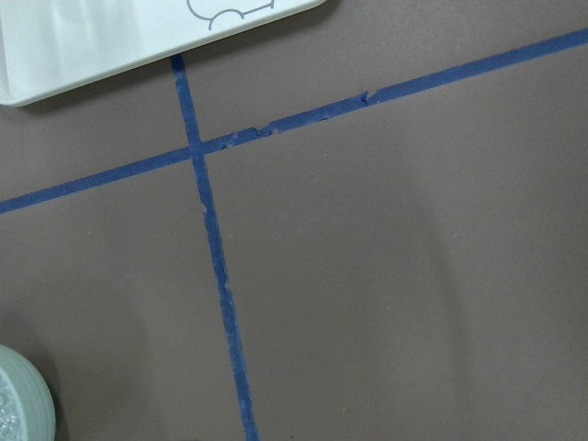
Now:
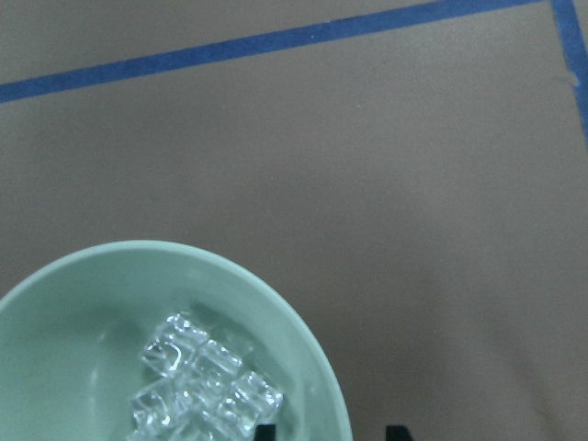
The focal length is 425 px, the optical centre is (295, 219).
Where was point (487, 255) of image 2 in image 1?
[158, 316]
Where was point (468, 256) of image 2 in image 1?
[149, 318]
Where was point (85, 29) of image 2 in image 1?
out of view
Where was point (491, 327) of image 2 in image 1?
[161, 357]
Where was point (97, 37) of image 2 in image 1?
out of view
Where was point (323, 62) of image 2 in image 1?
[72, 205]
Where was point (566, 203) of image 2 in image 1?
[199, 283]
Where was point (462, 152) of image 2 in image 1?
[145, 256]
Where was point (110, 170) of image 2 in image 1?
out of view
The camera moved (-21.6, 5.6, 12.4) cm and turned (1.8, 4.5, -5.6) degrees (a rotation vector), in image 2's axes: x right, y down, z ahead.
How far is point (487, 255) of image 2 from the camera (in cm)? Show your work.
Match in image 1: (158, 316)
Lens distortion: small
Corrected for the turn = (158, 316) rotated by (-1.8, -4.5, 5.6) degrees = (109, 317)
Disparity in x = 109 - 487 = -378 px
Pixels from centre = 109 - 295 = -186 px
Depth = (focal length · move right - pixels from centre · move ahead) / disparity = (425 · (-21.6) - (-186) · 12.4) / (-378) = (-9180 - (-2306.4)) / (-378) = -6873.6 / (-378) = 18.2 cm
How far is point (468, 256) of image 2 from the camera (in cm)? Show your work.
Match in image 1: (149, 318)
Lens distortion: small
Corrected for the turn = (149, 318) rotated by (-1.8, -4.5, 5.6) degrees = (99, 319)
Disparity in x = 99 - 468 = -369 px
Pixels from centre = 99 - 295 = -196 px
Depth = (focal length · move right - pixels from centre · move ahead) / disparity = (425 · (-21.6) - (-196) · 12.4) / (-369) = (-9180 - (-2430.4)) / (-369) = -6749.6 / (-369) = 18.3 cm
